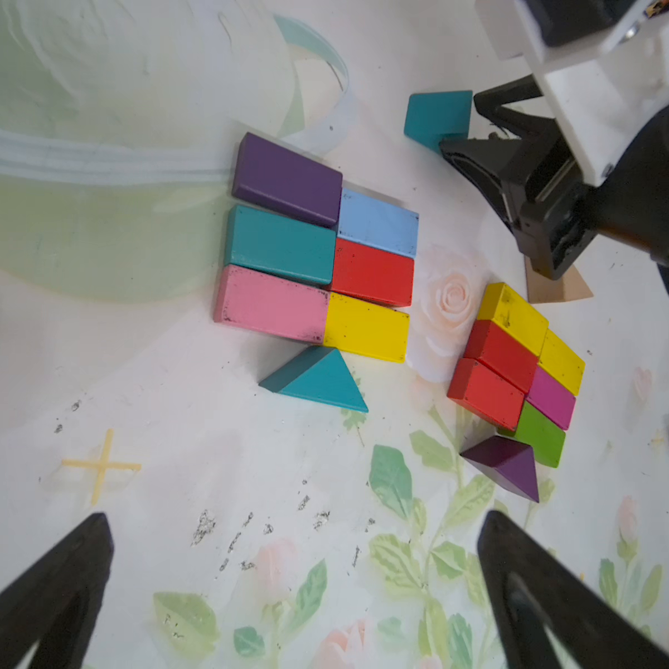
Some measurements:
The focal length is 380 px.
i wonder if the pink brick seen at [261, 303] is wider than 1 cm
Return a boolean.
True
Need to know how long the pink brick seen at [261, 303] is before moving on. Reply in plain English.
My estimate is 6 cm.
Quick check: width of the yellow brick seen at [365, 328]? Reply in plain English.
The yellow brick seen at [365, 328]: about 3 cm.
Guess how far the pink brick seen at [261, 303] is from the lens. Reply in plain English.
Estimated at 20 cm.
